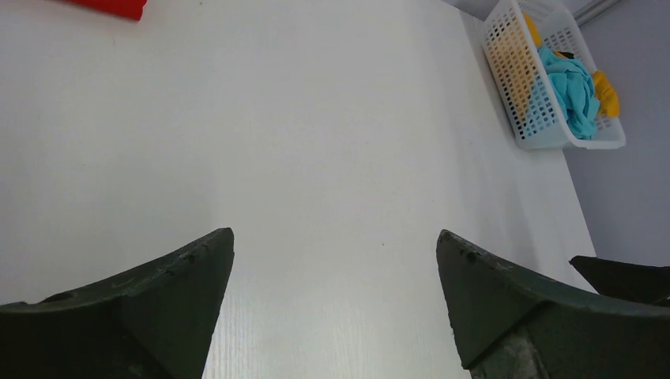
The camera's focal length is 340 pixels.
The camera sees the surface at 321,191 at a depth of 0.40 metres.
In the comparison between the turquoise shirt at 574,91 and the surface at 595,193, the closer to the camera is the turquoise shirt at 574,91.
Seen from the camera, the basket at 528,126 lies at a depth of 0.63 metres.
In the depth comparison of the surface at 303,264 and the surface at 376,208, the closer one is the surface at 303,264.
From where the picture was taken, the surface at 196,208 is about 0.32 metres away.
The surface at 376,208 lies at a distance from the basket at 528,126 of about 0.39 metres.
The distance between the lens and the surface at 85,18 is 0.32 metres.
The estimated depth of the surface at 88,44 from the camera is 0.32 metres.
